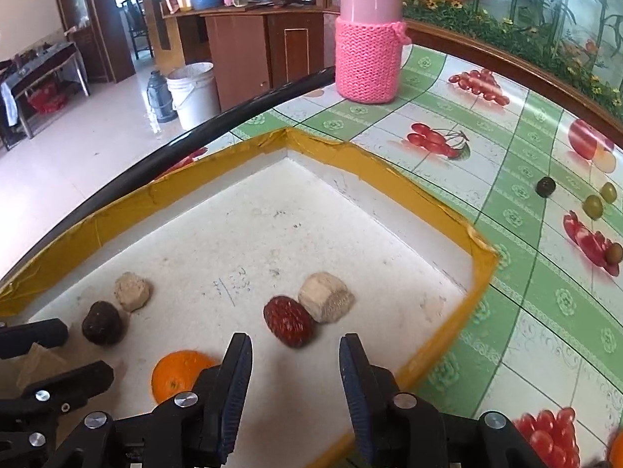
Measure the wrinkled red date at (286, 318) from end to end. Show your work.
True size ≈ 2.8 cm
Opposite edges: (269, 301), (308, 341)
Size in the image = √((308 - 269)² + (341 - 301)²) = 56 px
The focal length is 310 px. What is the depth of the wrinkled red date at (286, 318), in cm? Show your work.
Distance from the camera = focal length × true size / size in the image = 310 × 2.8 / 56 = 15.5 cm
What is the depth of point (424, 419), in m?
0.067
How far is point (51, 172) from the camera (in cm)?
167.7
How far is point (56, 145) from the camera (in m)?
1.920
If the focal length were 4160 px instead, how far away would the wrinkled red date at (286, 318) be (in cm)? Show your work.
Distance from the camera = focal length × true size / size in the image = 4160 × 2.8 / 56 = 208.0 cm
